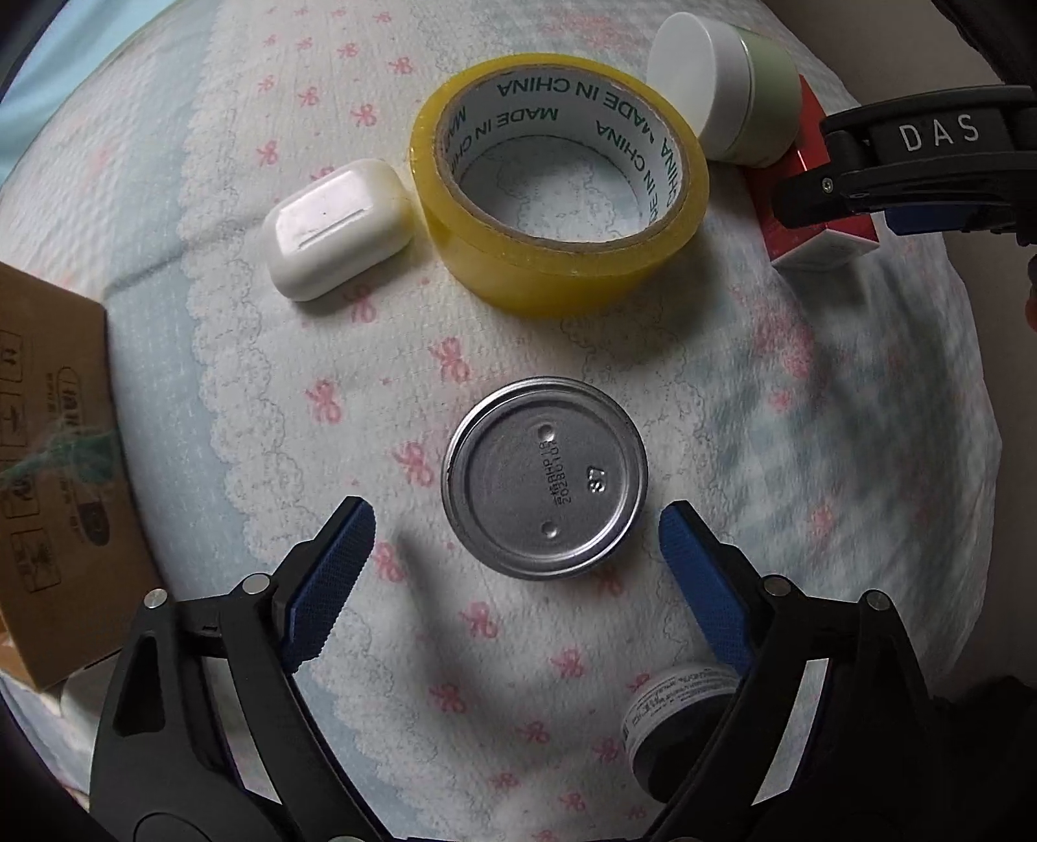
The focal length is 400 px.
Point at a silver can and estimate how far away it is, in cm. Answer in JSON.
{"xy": [545, 469], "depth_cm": 9.7}
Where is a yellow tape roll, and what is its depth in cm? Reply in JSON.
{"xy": [581, 100], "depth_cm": 12.0}
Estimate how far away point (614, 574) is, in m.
0.13
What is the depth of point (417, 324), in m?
0.13
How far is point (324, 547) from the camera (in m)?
0.08
